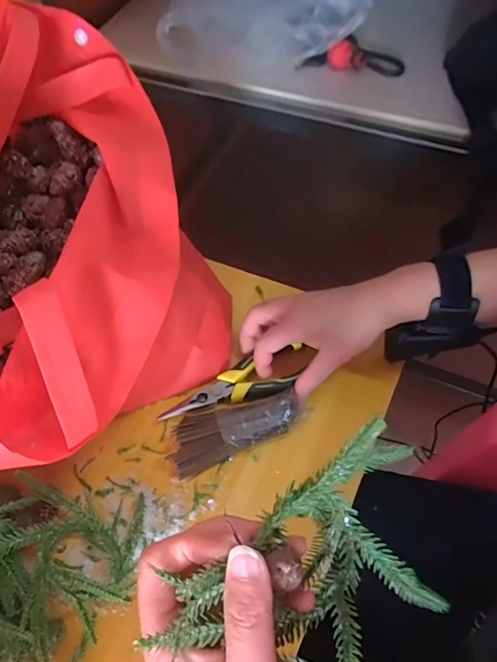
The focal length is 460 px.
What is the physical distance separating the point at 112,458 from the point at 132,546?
82 millimetres

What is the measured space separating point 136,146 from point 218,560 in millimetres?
335

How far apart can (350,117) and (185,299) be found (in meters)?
0.362

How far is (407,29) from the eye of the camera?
2.464 feet

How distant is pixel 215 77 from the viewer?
2.169ft

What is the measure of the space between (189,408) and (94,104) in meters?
0.304

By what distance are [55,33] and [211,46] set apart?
0.247 metres

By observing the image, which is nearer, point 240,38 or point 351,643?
point 351,643

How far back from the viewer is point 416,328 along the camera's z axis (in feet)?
1.359

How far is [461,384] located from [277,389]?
0.594 m

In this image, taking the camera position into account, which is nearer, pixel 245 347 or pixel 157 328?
pixel 157 328

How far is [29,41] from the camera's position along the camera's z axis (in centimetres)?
40.7

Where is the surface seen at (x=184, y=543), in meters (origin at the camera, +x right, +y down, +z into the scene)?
(-0.028, 0.093, 0.183)

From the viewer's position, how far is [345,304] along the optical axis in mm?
397

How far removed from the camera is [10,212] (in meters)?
0.440

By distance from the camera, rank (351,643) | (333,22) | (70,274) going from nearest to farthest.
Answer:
(351,643) < (70,274) < (333,22)

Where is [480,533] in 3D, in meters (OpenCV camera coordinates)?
(0.229, 0.206, 0.451)

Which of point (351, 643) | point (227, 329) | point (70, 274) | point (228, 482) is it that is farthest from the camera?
point (227, 329)

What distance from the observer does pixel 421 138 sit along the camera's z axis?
59.1 cm

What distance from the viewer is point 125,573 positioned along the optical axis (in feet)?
1.045

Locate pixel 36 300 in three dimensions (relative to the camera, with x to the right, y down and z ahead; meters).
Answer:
(-0.121, -0.015, 0.257)

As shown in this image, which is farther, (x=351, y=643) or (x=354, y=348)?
(x=354, y=348)

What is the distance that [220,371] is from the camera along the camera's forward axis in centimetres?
43.0
